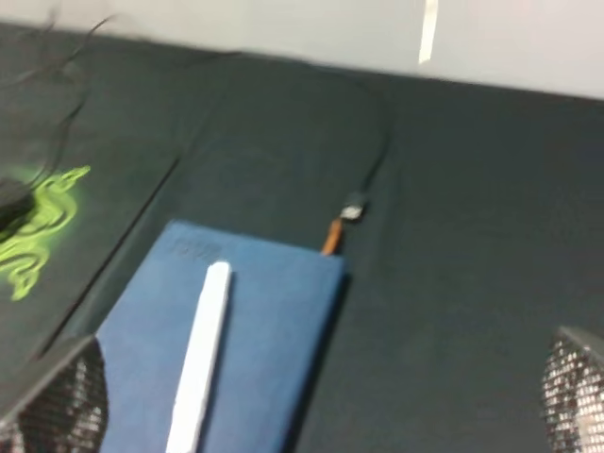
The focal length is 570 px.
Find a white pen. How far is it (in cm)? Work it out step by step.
Pixel: (187, 414)
Edge pixels: (186, 355), (214, 361)
Size in pixels = sqrt((214 - 186)^2 + (361 - 355)^2) = 29 px
True size ≈ 1.9 cm
Depth = focal length * true size / size in pixels = 570 * 1.9 / 29 = 37.3 cm
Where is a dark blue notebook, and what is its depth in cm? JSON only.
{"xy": [284, 287], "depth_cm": 43.7}
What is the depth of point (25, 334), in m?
0.446
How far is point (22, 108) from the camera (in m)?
0.653
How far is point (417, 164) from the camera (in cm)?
55.2
